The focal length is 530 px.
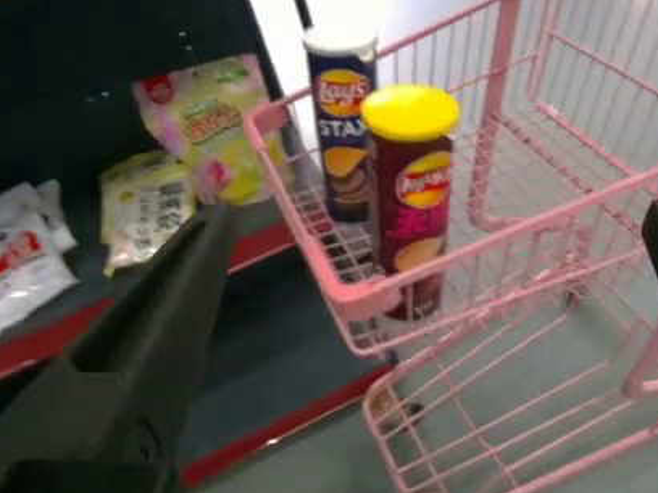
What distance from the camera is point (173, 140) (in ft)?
2.501

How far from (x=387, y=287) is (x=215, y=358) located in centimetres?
82.3

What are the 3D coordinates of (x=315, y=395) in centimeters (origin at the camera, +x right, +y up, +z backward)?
(-2.5, -28.2, -101.9)

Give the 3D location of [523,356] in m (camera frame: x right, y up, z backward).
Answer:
(0.403, -0.232, -1.076)

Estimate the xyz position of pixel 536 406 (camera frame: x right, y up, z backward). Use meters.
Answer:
(0.402, -0.315, -1.005)

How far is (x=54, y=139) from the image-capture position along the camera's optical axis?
0.906m

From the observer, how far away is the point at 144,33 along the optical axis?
2.773 ft

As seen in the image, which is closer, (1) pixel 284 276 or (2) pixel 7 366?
(2) pixel 7 366

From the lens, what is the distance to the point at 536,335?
1.092m

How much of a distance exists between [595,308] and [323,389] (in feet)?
2.002

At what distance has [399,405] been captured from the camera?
3.207 ft

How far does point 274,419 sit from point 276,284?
0.987 feet

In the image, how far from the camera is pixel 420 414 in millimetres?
1020

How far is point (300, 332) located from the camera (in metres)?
1.110

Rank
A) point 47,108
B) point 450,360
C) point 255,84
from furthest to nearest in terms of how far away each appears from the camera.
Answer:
point 450,360 → point 47,108 → point 255,84

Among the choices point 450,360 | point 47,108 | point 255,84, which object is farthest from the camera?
point 450,360

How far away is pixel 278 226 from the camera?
0.780m

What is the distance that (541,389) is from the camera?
1.026 meters

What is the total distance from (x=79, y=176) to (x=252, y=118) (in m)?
0.503

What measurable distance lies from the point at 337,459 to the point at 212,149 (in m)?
0.638

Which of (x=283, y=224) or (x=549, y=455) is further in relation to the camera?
(x=549, y=455)

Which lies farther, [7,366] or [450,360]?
[450,360]

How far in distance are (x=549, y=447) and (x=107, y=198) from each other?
0.866 m
